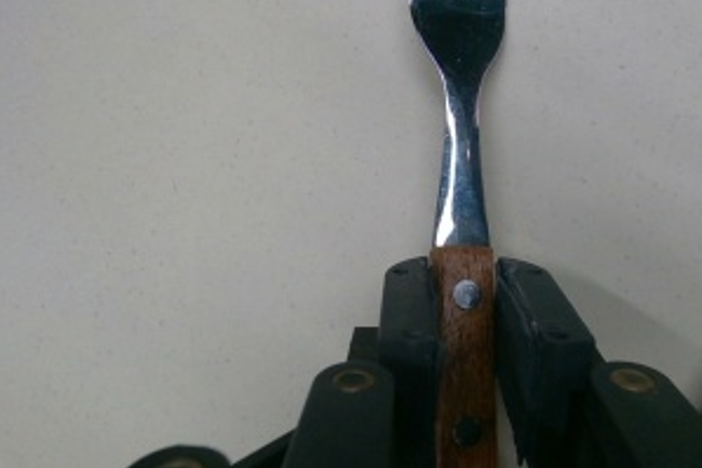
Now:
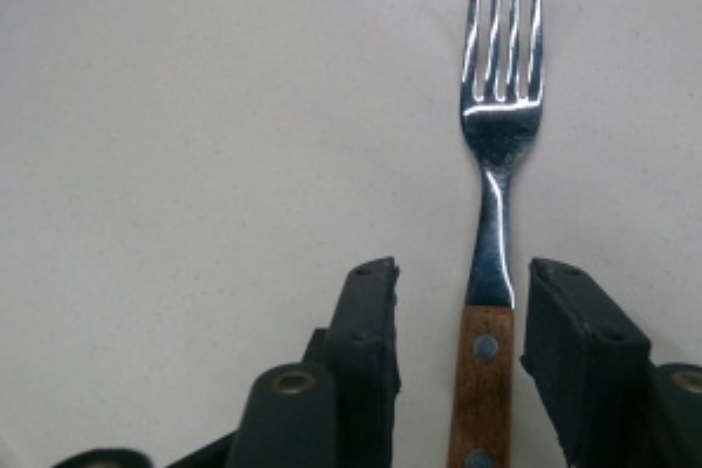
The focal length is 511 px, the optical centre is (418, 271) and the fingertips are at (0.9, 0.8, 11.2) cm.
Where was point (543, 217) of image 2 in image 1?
[511, 135]
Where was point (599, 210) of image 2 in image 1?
[575, 118]
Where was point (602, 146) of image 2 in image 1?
[575, 41]
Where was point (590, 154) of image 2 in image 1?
[562, 51]
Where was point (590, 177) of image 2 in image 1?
[563, 80]
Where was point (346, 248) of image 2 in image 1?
[308, 186]
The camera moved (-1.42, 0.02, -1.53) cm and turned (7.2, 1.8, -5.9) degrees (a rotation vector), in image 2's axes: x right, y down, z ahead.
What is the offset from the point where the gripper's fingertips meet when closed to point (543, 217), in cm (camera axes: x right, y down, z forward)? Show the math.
Same point in image 1: (511, 135)
Lens distortion: small
With the camera's turn undone = (511, 135) rotated by (-7.2, -1.8, 5.9) degrees = (502, 211)
Parallax in x = 502 - 543 = -41 px
Pixels from centre = 502 - 418 = 84 px
Depth = (focal length × move right - pixels from centre × move ahead) / parallax = (511 × (-1.42) - 84 × (-1.53)) / (-41) = (-725.62 - (-128.52)) / (-41) = -597.1 / (-41) = 14.6 cm
Right of the camera = (x - centre x) × depth / focal length = (543 - 418) × 14.6 / 511 = 3.6 cm
Down from the camera = (y - centre y) × depth / focal length = (217 - 271) × 14.6 / 511 = -1.5 cm
Offset = (right, down, depth) - fingertips = (3.6, -1.5, 14.6) - (0.9, 0.8, 11.2) = (2.7, -2.3, 3.4) cm
Would closing now pinch that exact spot? no
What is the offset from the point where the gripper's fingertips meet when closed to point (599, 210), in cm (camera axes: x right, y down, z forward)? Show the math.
Same point in image 1: (575, 118)
Lens distortion: small
With the camera's turn undone = (575, 118) rotated by (-7.2, -1.8, 5.9) degrees = (565, 202)
Parallax in x = 565 - 599 = -34 px
Pixels from centre = 565 - 418 = 147 px
Depth = (focal length × move right - pixels from centre × move ahead) / parallax = (511 × (-1.42) - 147 × (-1.53)) / (-34) = (-725.62 - (-224.91)) / (-34) = -500.71 / (-34) = 14.7 cm
Right of the camera = (x - centre x) × depth / focal length = (599 - 418) × 14.7 / 511 = 5.2 cm
Down from the camera = (y - centre y) × depth / focal length = (210 - 271) × 14.7 / 511 = -1.8 cm
Offset = (right, down, depth) - fingertips = (5.2, -1.8, 14.7) - (0.9, 0.8, 11.2) = (4.3, -2.6, 3.5) cm
Would closing now pinch that exact spot? no
